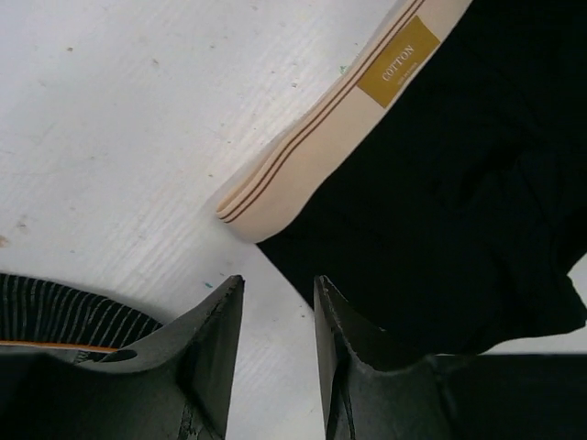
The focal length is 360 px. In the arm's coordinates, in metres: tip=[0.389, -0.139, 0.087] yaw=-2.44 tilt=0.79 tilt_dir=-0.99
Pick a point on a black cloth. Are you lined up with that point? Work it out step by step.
Black cloth: pixel (447, 228)
Spot straight below the gripper: (269, 255)
Offset right in the image: about 0.118 m
Offset up in the image: about 0.016 m
Image right, in the arm's axes = (cos(yaw), sin(yaw)) = (cos(-2.44), sin(-2.44)) = (-0.764, -0.645)
Image up, in the arm's axes = (-sin(yaw), cos(yaw)) = (0.645, -0.764)
Move = offset right * image right + offset up * image up = 0.118 * (-0.764, -0.645) + 0.016 * (0.645, -0.764) = (-0.080, -0.088) m
Goal = tip + move = (0.389, -0.139) + (-0.080, -0.088) = (0.309, -0.227) m
Length of the move = sqrt((-0.080)^2 + (-0.088)^2) = 0.119 m
Lined up (within 0.02 m)? 0.119 >= 0.02, so no
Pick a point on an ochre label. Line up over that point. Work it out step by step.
Ochre label: pixel (415, 41)
Spot straight below the gripper: (269, 255)
Offset right in the image: about 0.092 m
Offset up in the image: about 0.135 m
Image right, in the arm's axes = (cos(yaw), sin(yaw)) = (cos(-2.44), sin(-2.44)) = (-0.764, -0.645)
Image up, in the arm's axes = (-sin(yaw), cos(yaw)) = (0.645, -0.764)
Move = offset right * image right + offset up * image up = 0.092 * (-0.764, -0.645) + 0.135 * (0.645, -0.764) = (0.017, -0.162) m
Goal = tip + move = (0.389, -0.139) + (0.017, -0.162) = (0.406, -0.301) m
Length of the move = sqrt(0.017^2 + (-0.162)^2) = 0.163 m
Lined up to begin with (within 0.02 m)? 0.163 >= 0.02, so no
